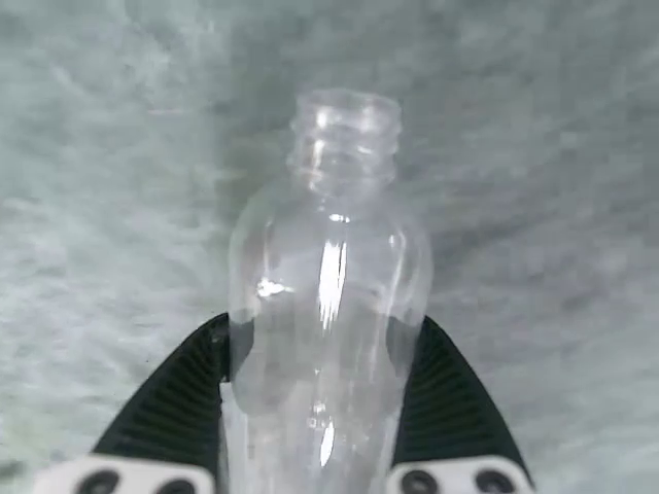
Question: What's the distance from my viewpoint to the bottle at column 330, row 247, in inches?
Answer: Looks like 4.4 in.

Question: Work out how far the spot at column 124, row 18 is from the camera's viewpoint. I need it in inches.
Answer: Around 3.8 in.

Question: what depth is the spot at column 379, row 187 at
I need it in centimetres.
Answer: The spot at column 379, row 187 sits about 10.6 cm away.

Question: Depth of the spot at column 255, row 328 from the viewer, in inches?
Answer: It's 4.7 in away.

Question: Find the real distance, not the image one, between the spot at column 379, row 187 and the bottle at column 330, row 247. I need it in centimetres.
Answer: 1.8 cm or so.

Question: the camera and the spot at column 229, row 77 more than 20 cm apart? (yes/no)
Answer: no

